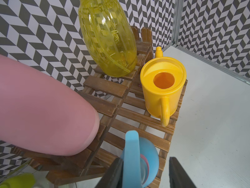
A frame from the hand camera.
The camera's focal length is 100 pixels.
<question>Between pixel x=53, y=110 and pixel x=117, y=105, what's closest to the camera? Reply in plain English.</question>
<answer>The closer one is pixel x=53, y=110.</answer>
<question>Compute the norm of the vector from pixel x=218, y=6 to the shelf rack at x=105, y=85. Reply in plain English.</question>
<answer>About 57.6 cm.</answer>
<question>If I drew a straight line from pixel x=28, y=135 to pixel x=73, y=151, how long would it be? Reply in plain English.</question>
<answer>About 6.0 cm.</answer>
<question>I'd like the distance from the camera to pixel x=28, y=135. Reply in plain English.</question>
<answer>About 10.9 cm.</answer>
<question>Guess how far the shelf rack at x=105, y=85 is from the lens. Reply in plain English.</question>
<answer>It's roughly 23.4 cm from the lens.</answer>
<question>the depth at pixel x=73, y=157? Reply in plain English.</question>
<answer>16.7 cm or so.</answer>
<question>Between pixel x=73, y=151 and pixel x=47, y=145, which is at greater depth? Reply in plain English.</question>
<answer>Farther: pixel x=73, y=151</answer>
